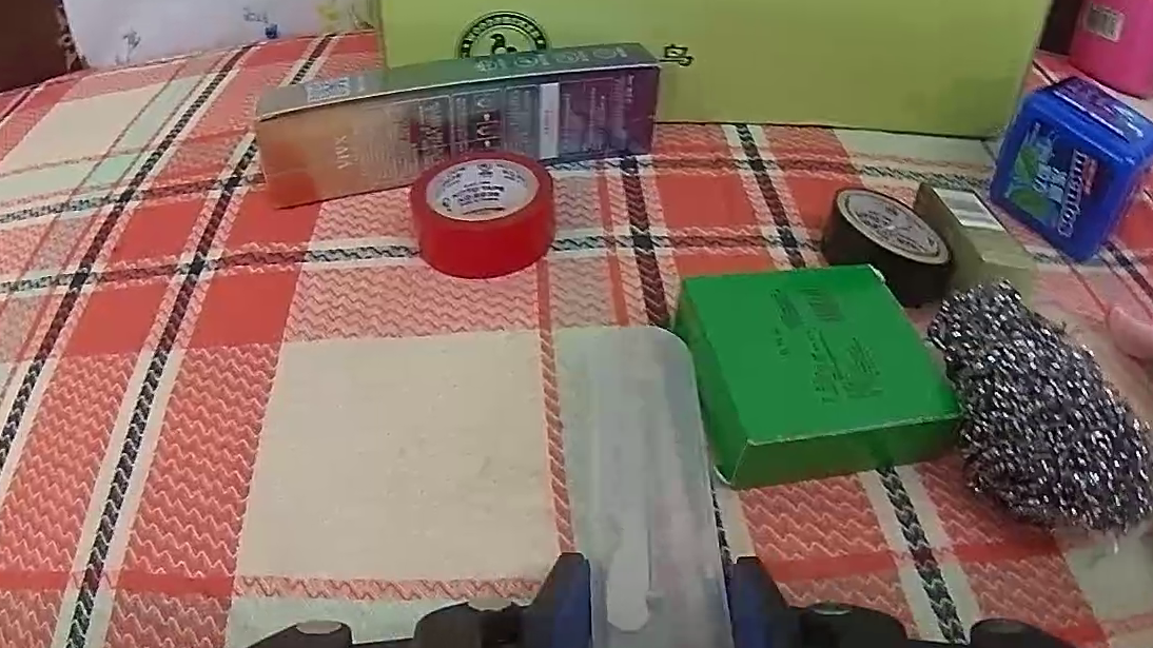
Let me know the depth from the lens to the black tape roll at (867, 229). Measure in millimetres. Its depth is about 245 millimetres.
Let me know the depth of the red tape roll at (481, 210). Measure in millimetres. Its depth is about 234 millimetres.
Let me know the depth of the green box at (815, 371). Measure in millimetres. Its depth is about 194 millimetres.
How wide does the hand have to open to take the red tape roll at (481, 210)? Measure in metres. Something like 0.044 metres.
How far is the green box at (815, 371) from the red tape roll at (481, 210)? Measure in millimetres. I'd say 114 millimetres.
